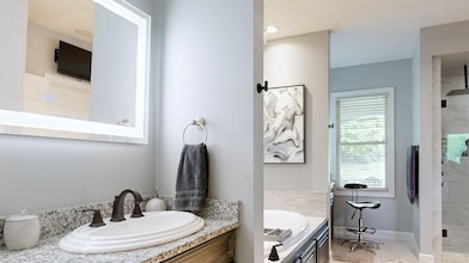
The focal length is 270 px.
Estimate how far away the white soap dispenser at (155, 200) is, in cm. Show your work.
Edges: (156, 187), (156, 211)
Real size ≈ 13.2 cm
Size in pixels = 211 − 187 = 24 px
Distance from the camera = focal length × real size ÷ size in pixels = 270 × 13.2 ÷ 24 = 148.5 cm
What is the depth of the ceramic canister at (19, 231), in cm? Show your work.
Edges: (2, 231), (40, 231)
Real size ≈ 13.7 cm
Size in pixels = 40 − 2 = 38 px
Distance from the camera = focal length × real size ÷ size in pixels = 270 × 13.7 ÷ 38 = 97.3 cm
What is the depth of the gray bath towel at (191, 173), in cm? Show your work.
Edges: (196, 143), (189, 211)
Real size ≈ 36.7 cm
Size in pixels = √((196 − 189)² + (211 − 143)²) = 68 px
Distance from the camera = focal length × real size ÷ size in pixels = 270 × 36.7 ÷ 68 = 145.7 cm
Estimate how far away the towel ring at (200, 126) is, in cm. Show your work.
Edges: (203, 117), (203, 143)
Real size ≈ 14.6 cm
Size in pixels = 143 − 117 = 26 px
Distance from the camera = focal length × real size ÷ size in pixels = 270 × 14.6 ÷ 26 = 151.6 cm
